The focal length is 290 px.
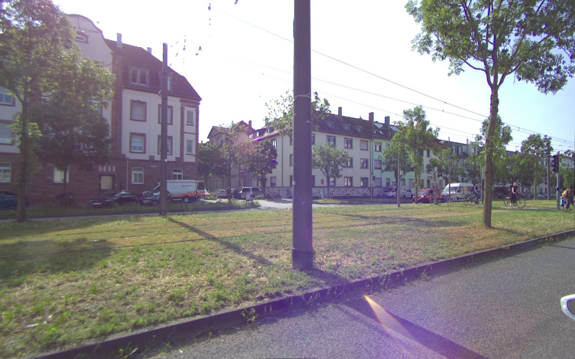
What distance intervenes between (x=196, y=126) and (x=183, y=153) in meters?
3.59

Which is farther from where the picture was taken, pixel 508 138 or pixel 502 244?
pixel 508 138

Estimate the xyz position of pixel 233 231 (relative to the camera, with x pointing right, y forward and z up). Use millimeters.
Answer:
(-1696, 8824, -1427)

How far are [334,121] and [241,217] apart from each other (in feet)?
137

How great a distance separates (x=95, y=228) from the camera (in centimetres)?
942

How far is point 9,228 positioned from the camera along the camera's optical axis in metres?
9.67

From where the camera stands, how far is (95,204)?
2055cm

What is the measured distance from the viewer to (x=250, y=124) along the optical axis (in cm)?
7163

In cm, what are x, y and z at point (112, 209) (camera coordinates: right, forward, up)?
(-1186, 1977, -182)

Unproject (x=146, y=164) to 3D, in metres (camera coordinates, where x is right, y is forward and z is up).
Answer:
(-15.95, 32.76, 1.80)

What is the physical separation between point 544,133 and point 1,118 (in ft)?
201

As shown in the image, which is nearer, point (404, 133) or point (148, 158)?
point (404, 133)

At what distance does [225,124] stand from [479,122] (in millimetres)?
28212

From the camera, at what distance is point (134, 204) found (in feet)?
70.2

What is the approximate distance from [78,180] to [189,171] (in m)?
10.8

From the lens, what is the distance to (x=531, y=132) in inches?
1600

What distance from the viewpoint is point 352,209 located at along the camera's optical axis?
56.6 feet

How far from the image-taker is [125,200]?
2186 centimetres

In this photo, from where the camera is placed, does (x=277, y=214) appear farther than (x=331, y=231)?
Yes

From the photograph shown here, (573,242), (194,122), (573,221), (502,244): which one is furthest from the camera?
(194,122)

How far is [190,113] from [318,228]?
30784 mm

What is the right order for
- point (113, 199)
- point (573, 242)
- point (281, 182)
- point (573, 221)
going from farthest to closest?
1. point (281, 182)
2. point (113, 199)
3. point (573, 221)
4. point (573, 242)

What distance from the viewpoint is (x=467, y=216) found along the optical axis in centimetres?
1357
